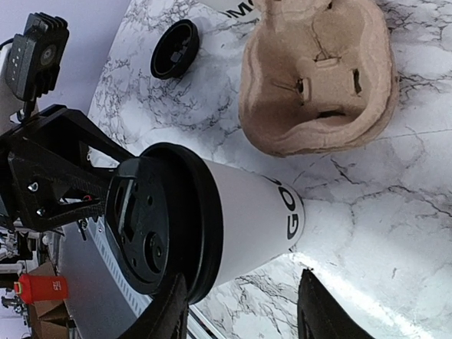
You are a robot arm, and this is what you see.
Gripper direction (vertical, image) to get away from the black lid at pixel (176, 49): down.
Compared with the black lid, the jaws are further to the right in the image.
